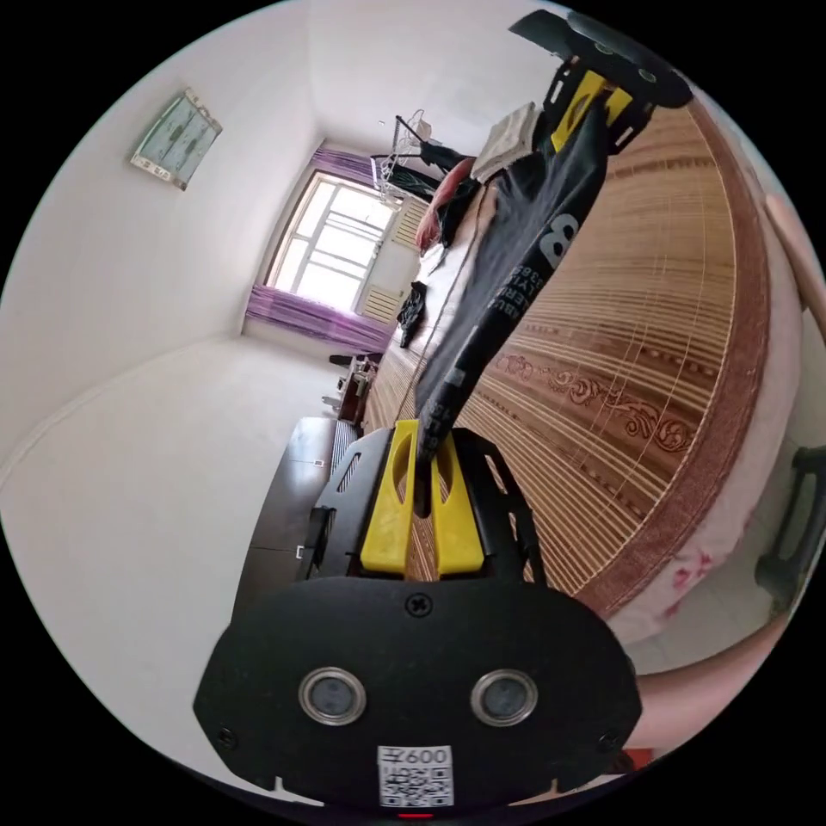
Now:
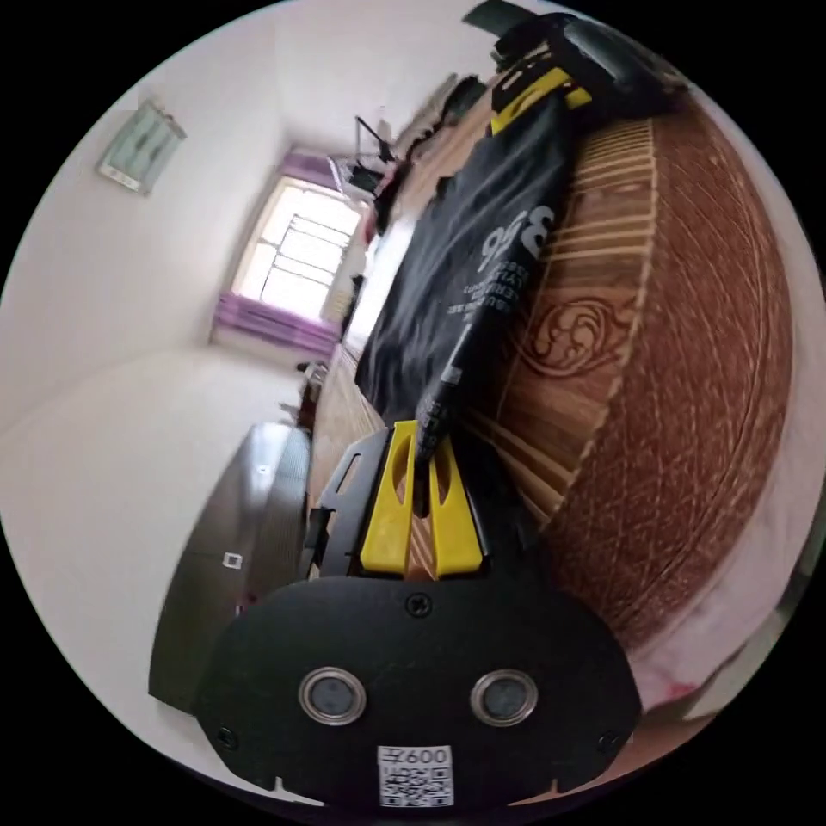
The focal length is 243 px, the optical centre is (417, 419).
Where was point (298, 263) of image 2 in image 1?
[333, 258]
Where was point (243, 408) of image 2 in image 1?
[285, 400]
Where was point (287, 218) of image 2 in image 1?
[322, 214]
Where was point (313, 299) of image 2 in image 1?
[346, 293]
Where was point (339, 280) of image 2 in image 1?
[372, 275]
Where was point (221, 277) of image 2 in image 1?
[254, 270]
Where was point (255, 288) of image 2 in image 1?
[289, 282]
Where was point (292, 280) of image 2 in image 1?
[327, 274]
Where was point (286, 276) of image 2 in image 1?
[321, 270]
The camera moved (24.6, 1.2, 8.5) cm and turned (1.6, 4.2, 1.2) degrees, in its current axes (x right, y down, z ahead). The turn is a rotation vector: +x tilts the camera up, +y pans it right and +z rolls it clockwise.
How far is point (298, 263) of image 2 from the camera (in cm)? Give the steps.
Same point in image 1: (333, 258)
Lens distortion: too large to triangulate
Depth by eye: about 310.6 cm
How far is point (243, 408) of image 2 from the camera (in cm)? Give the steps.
Same point in image 1: (285, 400)
Lens distortion: too large to triangulate
Depth by eye: about 218.9 cm
